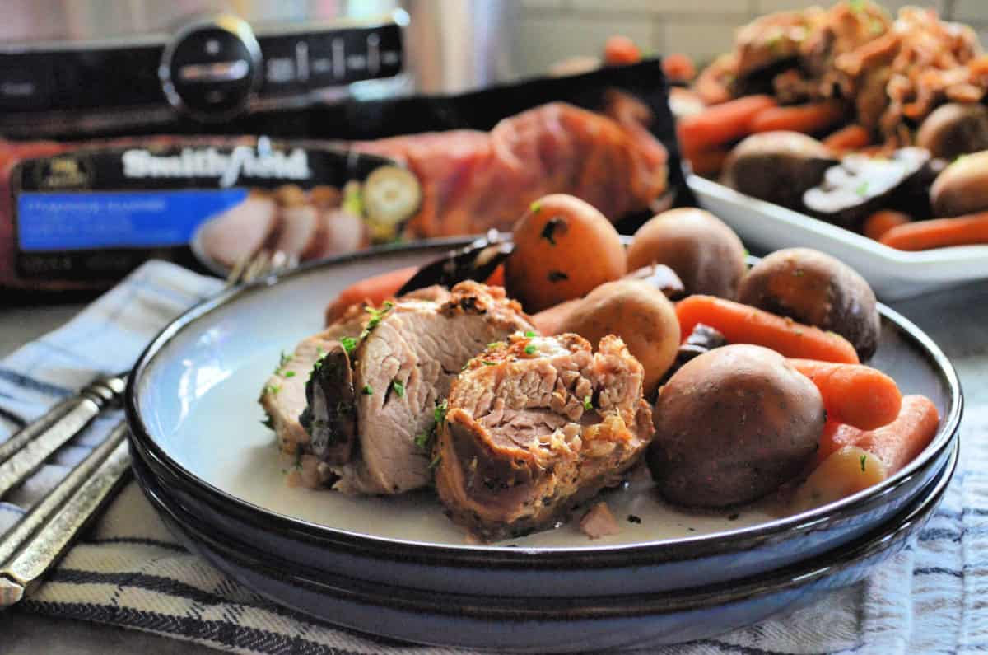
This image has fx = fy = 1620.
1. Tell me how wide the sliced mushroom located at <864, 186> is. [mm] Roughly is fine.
29 mm.
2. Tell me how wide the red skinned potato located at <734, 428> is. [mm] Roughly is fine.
47 mm.
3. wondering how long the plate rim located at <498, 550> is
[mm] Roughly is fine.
214 mm.
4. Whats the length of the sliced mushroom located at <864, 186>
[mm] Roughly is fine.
61 mm.
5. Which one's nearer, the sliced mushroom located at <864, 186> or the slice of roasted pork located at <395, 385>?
The slice of roasted pork.
